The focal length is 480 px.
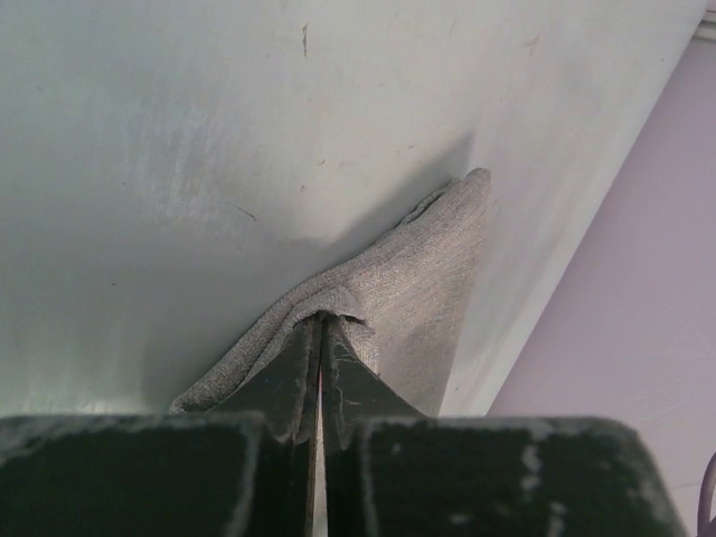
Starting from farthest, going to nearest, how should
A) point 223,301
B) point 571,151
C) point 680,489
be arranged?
point 680,489, point 571,151, point 223,301

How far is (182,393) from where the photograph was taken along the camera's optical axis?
124mm

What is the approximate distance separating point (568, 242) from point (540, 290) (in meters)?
0.072

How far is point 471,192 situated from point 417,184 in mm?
27

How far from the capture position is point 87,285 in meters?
0.086

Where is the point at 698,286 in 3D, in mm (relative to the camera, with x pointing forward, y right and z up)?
(709, 482, -26)

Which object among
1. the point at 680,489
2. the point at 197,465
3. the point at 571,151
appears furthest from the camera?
the point at 680,489

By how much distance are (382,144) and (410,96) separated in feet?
0.055

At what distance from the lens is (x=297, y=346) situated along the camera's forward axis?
0.371ft

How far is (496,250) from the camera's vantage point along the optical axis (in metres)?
0.334

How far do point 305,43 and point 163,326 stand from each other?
2.76 inches

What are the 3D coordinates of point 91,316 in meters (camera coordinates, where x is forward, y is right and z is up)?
(0.089, -0.052, -0.009)

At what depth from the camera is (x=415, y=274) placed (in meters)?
0.188

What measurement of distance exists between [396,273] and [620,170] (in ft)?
2.276

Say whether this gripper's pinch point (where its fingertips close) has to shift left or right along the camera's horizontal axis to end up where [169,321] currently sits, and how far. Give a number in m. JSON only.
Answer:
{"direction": "left", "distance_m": 0.032}

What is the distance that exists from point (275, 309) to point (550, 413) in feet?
2.711

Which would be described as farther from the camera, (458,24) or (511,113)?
(511,113)

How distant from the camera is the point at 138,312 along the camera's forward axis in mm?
99

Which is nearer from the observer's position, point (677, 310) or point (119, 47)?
point (119, 47)

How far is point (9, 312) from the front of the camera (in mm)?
76

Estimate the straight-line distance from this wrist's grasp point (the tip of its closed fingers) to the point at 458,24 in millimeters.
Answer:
104

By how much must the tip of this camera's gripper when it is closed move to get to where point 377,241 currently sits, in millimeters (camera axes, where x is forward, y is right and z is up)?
(26, 18, 28)

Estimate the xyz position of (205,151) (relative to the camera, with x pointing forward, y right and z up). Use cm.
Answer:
(9.4, -3.1, 2.3)

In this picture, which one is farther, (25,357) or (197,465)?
(25,357)

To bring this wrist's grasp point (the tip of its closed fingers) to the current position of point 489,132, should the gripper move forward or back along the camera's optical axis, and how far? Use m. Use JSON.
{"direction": "forward", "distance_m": 0.069}

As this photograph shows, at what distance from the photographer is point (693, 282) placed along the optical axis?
2.337ft

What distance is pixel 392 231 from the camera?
17.8cm
